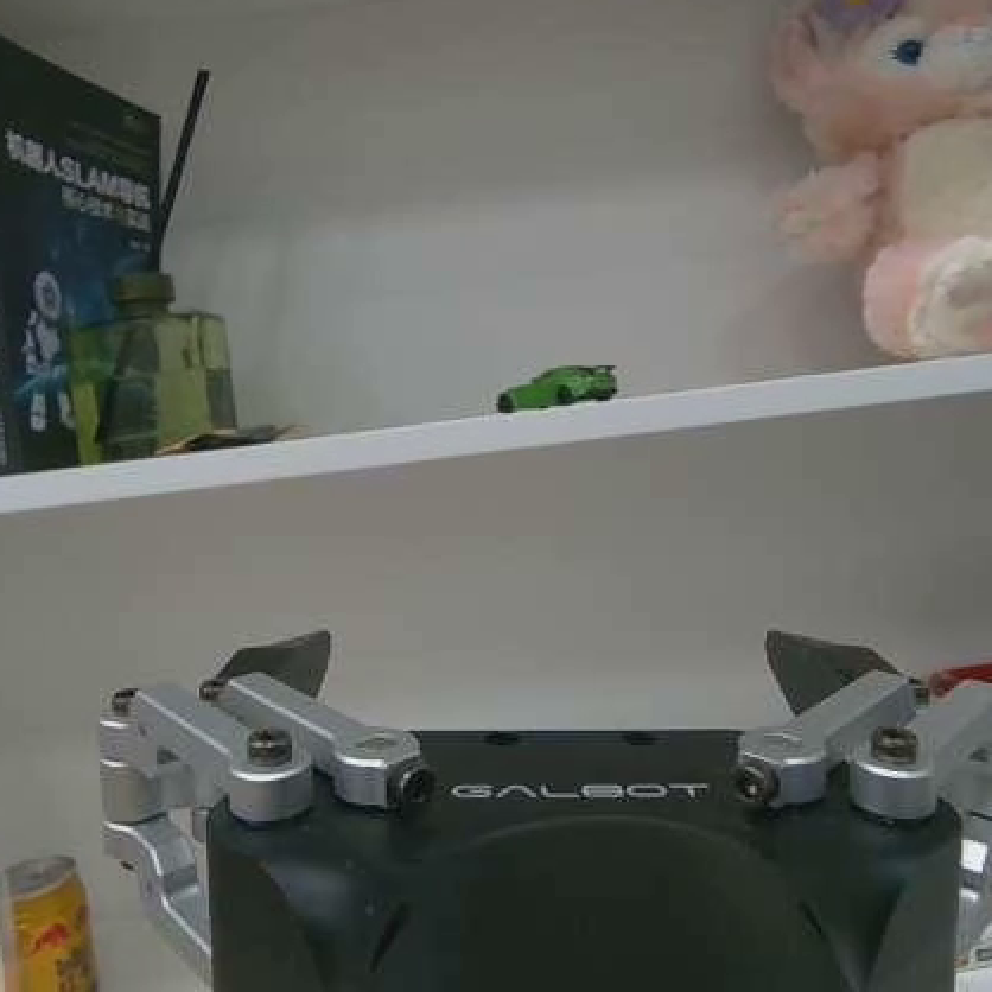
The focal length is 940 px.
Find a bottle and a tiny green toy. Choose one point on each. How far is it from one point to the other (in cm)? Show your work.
Bottle: pixel (153, 388), depth ~ 58.1 cm
Tiny green toy: pixel (563, 385), depth ~ 55.1 cm
Offset across the image ~ 25.3 cm
Depth offset = 58.1 - 55.1 = 3.0 cm
Distance = sqrt(offset across the image**2 + depth offset**2) = sqrt(25.3**2 + 3.0**2) = 25.5 cm
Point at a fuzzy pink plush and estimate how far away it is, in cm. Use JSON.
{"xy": [950, 183], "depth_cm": 57.0}
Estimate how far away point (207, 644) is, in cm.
71.2
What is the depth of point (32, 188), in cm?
56.0
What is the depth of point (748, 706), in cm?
70.9
